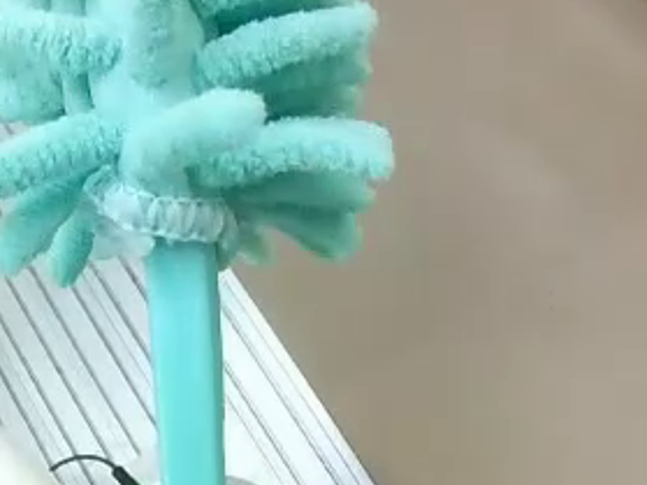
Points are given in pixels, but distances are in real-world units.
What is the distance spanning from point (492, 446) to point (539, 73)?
0.954 ft

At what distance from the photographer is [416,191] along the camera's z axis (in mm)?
647

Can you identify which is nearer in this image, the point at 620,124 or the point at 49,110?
the point at 49,110

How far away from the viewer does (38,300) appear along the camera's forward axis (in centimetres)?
84.0

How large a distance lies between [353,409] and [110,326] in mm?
314

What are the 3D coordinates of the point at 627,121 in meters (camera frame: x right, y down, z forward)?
(0.240, -0.098, 0.628)

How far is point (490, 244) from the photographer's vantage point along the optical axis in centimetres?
62.6

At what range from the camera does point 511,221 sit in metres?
0.63

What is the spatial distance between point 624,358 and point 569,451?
79mm

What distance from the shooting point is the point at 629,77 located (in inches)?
25.03

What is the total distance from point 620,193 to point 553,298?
9.7cm

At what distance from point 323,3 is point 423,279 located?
20.73 inches

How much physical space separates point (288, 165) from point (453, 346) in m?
0.53

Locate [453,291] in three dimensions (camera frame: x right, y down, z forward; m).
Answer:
(0.098, 0.035, 0.623)

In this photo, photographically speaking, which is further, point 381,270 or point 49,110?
point 381,270

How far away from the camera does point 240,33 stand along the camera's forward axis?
0.344 ft

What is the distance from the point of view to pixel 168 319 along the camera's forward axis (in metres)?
0.11

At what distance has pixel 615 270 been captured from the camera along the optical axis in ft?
1.98

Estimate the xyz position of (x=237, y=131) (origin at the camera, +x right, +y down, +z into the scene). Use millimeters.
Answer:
(-10, -13, 98)

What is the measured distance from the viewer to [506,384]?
0.60m
